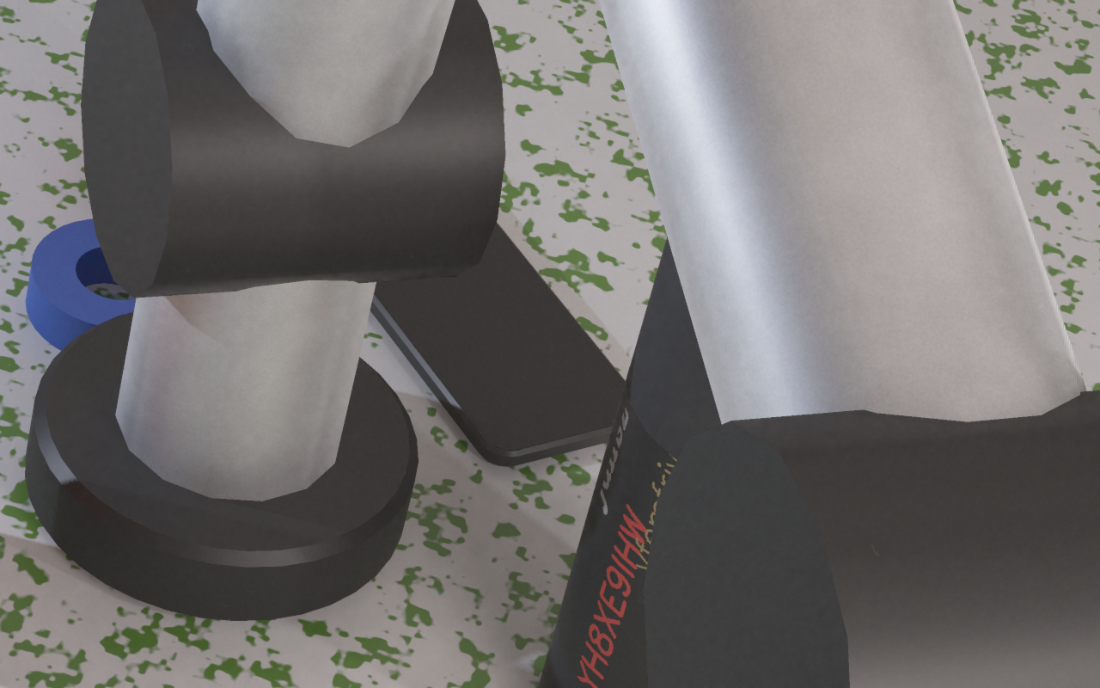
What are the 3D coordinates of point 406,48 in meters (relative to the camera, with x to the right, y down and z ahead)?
(-0.047, -0.097, 1.301)

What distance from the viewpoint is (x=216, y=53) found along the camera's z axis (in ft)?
4.305

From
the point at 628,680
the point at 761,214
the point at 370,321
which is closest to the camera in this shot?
the point at 761,214

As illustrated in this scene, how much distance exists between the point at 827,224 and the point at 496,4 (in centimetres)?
85.9

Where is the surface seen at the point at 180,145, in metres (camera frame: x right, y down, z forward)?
(-0.121, -0.065, 1.302)

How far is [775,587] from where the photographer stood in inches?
33.86

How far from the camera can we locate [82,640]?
1408 millimetres

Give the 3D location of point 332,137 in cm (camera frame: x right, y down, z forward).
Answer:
(-7.2, -6.9, 131.9)

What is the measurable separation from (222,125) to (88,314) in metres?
0.225

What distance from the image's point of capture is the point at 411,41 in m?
1.300

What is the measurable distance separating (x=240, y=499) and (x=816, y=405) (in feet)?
1.842

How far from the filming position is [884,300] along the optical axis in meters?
0.899

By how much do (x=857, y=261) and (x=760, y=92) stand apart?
52 mm

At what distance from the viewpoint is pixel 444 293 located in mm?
1583

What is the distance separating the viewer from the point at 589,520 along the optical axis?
1.368m

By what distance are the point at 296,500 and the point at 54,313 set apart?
0.472 ft

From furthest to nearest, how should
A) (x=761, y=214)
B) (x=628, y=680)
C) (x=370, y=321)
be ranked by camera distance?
(x=370, y=321)
(x=628, y=680)
(x=761, y=214)

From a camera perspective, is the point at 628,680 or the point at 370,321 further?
the point at 370,321

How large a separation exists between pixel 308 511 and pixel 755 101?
1.743 feet

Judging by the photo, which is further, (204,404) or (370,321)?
(370,321)

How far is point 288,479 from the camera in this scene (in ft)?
4.692

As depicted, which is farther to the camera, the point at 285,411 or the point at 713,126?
the point at 285,411

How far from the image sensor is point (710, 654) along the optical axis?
89.5 centimetres
